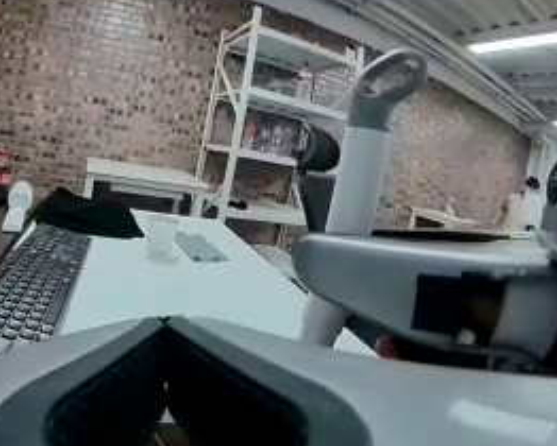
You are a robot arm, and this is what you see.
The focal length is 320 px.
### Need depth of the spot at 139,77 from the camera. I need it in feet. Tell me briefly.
Looks like 6.9 feet.

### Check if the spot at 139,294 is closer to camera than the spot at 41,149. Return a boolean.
True

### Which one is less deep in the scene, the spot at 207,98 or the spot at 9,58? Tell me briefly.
The spot at 9,58 is the nearer one.

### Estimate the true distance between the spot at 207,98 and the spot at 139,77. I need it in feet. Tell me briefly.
Around 2.0 feet, point to point.

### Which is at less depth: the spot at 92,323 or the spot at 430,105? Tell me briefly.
That's the spot at 92,323.

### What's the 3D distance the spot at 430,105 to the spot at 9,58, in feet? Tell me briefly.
I get 15.2 feet.

